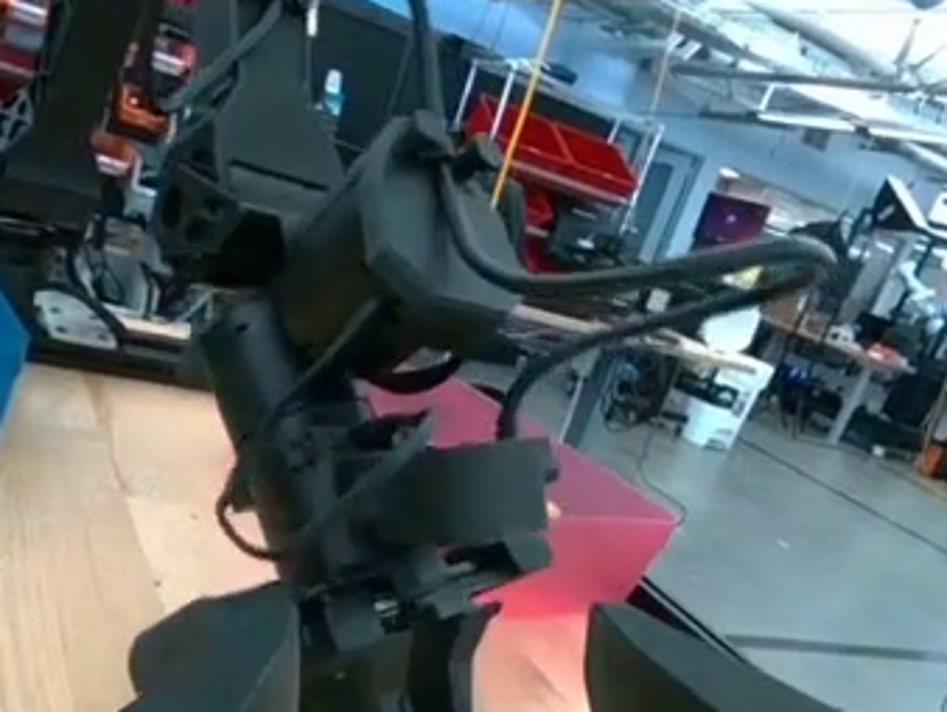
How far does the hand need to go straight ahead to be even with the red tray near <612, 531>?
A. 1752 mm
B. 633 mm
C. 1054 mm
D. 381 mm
D.
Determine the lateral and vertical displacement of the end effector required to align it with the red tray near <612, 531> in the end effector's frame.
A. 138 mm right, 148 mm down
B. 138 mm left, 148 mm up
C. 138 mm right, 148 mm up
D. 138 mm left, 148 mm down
A.
